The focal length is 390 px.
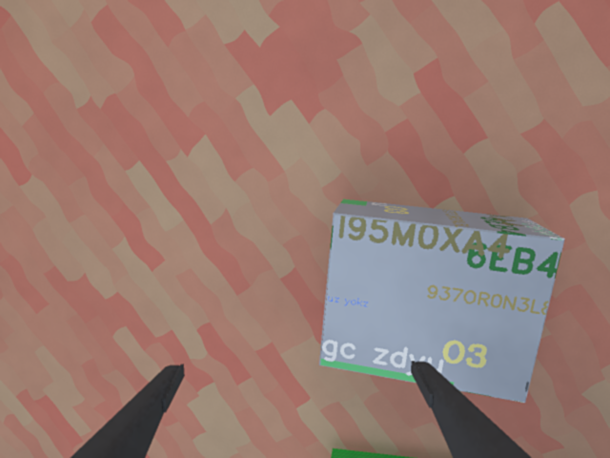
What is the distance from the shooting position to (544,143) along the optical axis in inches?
8.44

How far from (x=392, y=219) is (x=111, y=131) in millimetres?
201

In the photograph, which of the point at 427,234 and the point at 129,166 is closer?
the point at 427,234

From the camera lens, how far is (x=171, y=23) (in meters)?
0.241

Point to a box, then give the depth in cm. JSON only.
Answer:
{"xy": [437, 295], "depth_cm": 19.3}

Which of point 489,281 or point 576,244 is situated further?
point 576,244

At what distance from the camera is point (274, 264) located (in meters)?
0.263

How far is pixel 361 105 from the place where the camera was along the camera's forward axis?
0.752 ft

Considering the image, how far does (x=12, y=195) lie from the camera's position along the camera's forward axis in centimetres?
29.3

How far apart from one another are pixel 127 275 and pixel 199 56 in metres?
0.164

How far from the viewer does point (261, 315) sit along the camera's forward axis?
273mm

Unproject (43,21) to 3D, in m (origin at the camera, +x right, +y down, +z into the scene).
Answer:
(-0.174, -0.138, 0.257)

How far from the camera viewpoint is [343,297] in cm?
20.4

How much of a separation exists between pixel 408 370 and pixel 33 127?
298 millimetres

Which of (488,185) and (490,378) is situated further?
(488,185)

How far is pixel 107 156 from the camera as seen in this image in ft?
0.885

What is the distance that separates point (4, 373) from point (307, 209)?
30.9cm

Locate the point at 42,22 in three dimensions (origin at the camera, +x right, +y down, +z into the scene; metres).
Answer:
(-0.175, -0.138, 0.258)
